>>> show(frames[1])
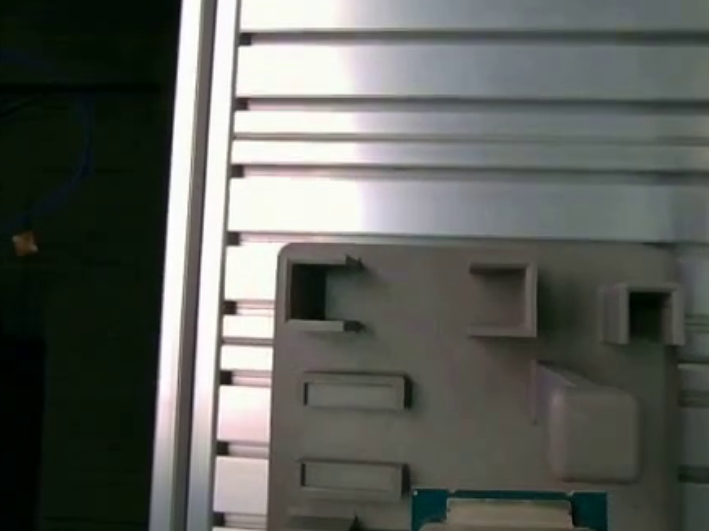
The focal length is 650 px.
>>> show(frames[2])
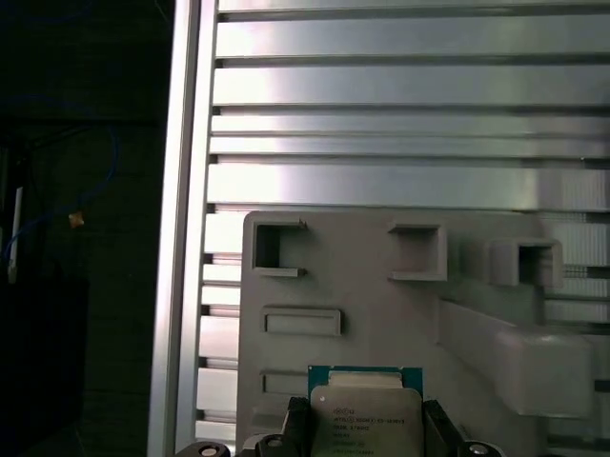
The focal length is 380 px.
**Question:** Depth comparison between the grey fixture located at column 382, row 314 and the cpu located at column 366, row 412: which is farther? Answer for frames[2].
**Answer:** grey fixture

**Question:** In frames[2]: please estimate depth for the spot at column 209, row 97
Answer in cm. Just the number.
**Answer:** 30.1

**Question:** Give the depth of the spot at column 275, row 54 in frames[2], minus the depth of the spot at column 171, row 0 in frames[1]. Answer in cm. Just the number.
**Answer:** -97.4

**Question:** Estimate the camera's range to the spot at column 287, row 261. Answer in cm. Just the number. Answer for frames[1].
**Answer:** 32.5

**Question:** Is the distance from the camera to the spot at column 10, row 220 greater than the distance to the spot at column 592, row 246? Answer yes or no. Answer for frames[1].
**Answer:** Yes

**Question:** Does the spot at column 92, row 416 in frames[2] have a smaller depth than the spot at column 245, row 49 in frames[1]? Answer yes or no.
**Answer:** No

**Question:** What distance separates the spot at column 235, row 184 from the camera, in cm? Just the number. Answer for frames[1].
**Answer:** 37.8

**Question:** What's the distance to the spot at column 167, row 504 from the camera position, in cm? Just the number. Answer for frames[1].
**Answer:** 37.1

